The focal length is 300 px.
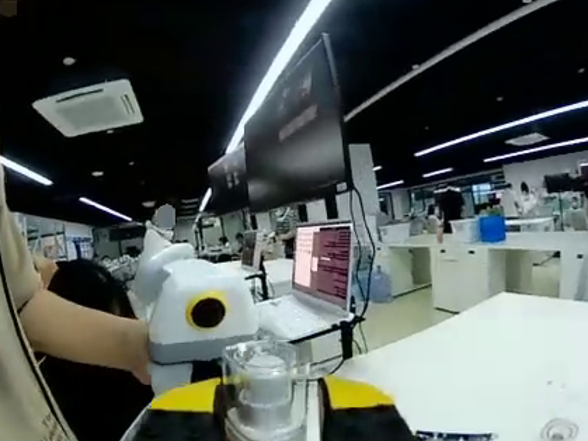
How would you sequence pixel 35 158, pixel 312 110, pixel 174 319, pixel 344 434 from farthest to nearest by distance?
pixel 35 158 > pixel 312 110 > pixel 174 319 > pixel 344 434

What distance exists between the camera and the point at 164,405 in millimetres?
75

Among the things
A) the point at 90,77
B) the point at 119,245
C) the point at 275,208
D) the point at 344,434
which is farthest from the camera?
the point at 119,245

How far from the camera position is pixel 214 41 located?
204.5 cm

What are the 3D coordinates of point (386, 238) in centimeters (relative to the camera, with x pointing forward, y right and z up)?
(391.0, 127.2, -22.3)

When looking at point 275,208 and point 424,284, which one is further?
point 424,284

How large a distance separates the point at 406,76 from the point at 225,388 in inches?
137.93

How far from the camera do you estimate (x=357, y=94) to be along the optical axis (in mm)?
3454

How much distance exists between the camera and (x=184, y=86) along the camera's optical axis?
2598 millimetres

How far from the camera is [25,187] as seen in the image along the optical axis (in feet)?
11.383

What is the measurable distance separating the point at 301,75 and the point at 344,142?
248mm

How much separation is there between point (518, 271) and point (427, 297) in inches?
51.08

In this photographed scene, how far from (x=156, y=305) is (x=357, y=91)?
372.8cm

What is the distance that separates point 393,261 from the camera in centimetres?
372.6

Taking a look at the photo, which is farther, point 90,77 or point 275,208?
point 90,77

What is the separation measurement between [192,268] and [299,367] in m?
0.112

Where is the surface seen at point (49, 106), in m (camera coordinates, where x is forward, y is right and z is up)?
(1.861, -2.186, 1.135)

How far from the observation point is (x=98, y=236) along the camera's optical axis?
15.123 feet

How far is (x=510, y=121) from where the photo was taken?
12.320 ft

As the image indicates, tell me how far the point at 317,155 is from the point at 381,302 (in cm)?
328.1

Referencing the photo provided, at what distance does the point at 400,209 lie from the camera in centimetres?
525.8

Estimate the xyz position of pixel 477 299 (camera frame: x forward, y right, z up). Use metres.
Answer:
(2.326, 1.756, -0.697)

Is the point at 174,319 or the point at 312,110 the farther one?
the point at 312,110
